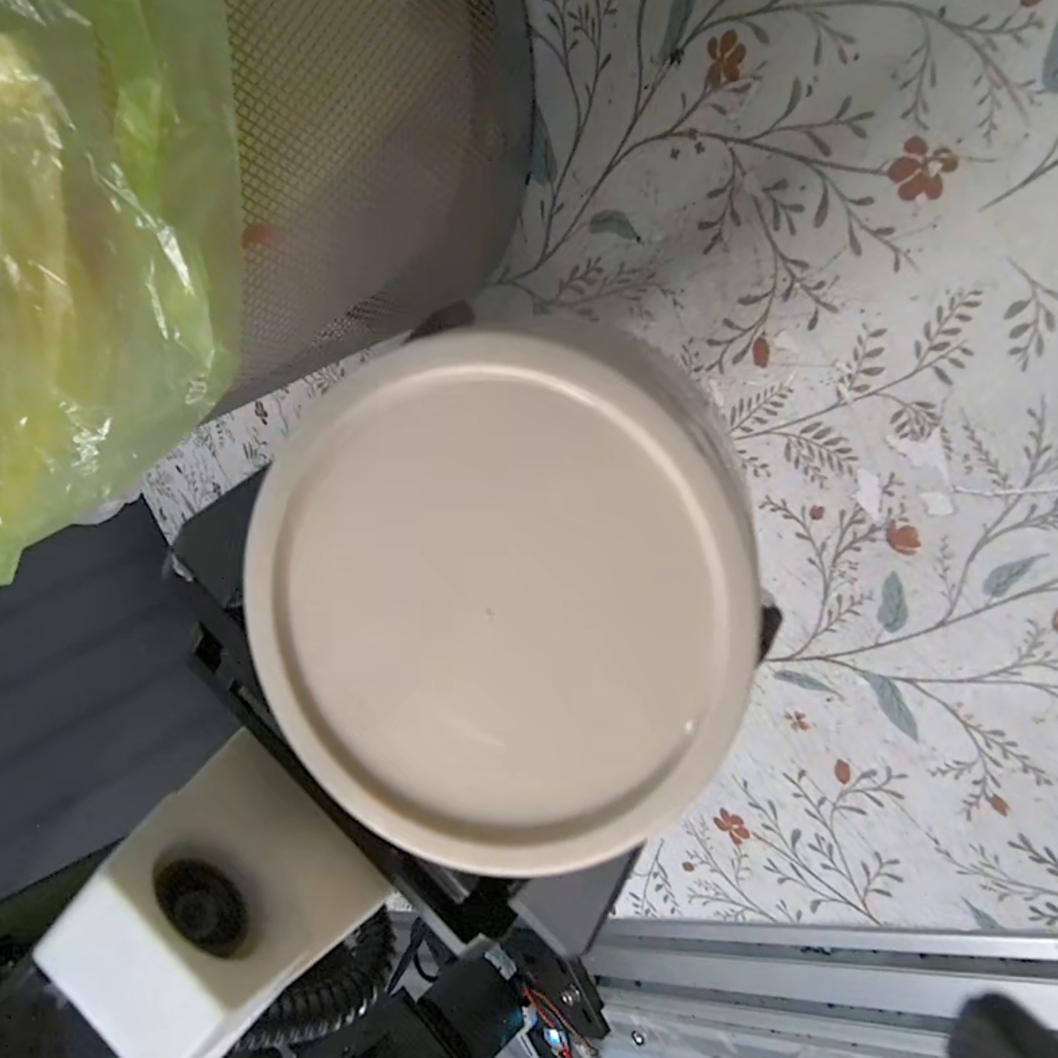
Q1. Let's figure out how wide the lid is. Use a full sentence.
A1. In reality, the lid is 3.1 inches wide.

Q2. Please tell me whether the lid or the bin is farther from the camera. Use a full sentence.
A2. Between the lid and the bin, the one lying at greater depth is the bin.

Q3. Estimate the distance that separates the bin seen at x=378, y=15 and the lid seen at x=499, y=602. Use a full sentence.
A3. The Euclidean distance from the bin to the lid measures 9.9 inches.

